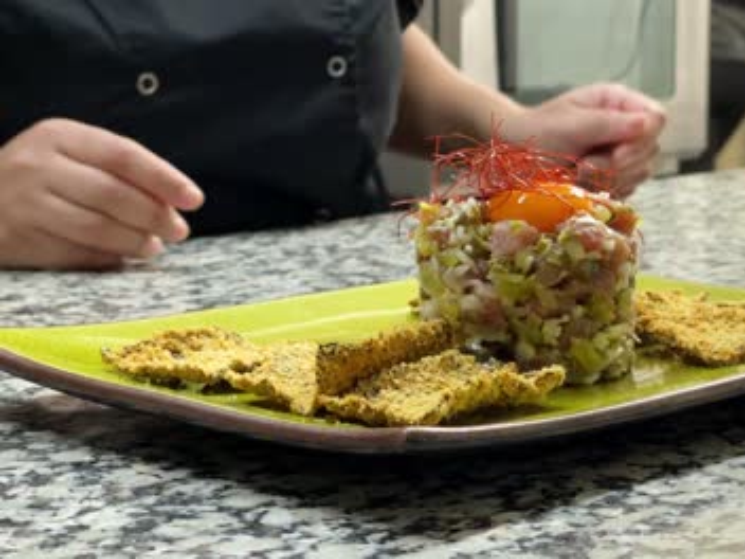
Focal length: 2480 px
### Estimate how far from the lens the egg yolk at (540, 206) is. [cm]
~88.9 cm.

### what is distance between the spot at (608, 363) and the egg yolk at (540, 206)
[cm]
~6.1 cm.

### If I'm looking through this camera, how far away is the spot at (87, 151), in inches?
~46.6 in.

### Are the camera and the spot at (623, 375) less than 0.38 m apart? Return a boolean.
False

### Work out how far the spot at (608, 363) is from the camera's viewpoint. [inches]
~34.8 in.

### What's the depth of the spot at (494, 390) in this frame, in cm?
~82.9 cm.

